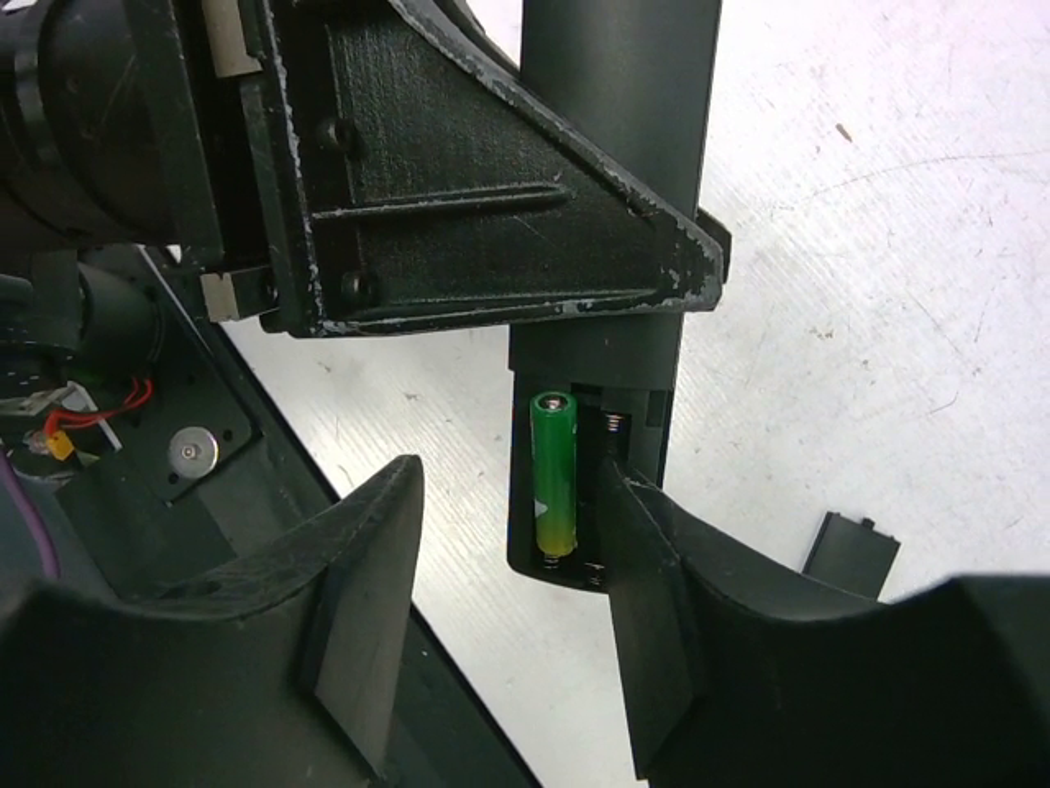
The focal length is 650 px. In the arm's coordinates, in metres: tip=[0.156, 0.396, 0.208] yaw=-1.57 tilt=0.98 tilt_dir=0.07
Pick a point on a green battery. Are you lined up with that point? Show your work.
Green battery: at (555, 473)
Spot straight below the gripper: (511, 472)
Gap right in the image ≈ 0.011 m
Gap up in the image ≈ 0.000 m
Image right, in the arm's axes = (cos(yaw), sin(yaw)) = (cos(-1.57), sin(-1.57)) = (0.001, -1.000)
Image up, in the arm's axes = (-sin(yaw), cos(yaw)) = (1.000, 0.001)
Move = gap right * image right + gap up * image up = 0.011 * (0.001, -1.000) + 0.000 * (1.000, 0.001) = (0.000, -0.011) m
Target = tip + move = (0.156, 0.396) + (0.000, -0.011) = (0.156, 0.385) m
Length of the move = sqrt(0.000^2 + (-0.011)^2) = 0.011 m
Lined up (within 0.02 m)? 0.011 < 0.02, so yes
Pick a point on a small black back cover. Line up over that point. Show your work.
Small black back cover: at (849, 545)
Spot straight below the gripper: (511, 472)
Gap right in the image ≈ 0.154 m
Gap up in the image ≈ -0.039 m
Image right, in the arm's axes = (cos(yaw), sin(yaw)) = (cos(-1.57), sin(-1.57)) = (0.001, -1.000)
Image up, in the arm's axes = (-sin(yaw), cos(yaw)) = (1.000, 0.001)
Move = gap right * image right + gap up * image up = 0.154 * (0.001, -1.000) + (-0.039) * (1.000, 0.001) = (-0.039, -0.154) m
Target = tip + move = (0.156, 0.396) + (-0.039, -0.154) = (0.117, 0.242) m
Length of the move = sqrt((-0.039)^2 + (-0.154)^2) = 0.159 m
Already lined up (within 0.02 m)? 0.159 >= 0.02, so no
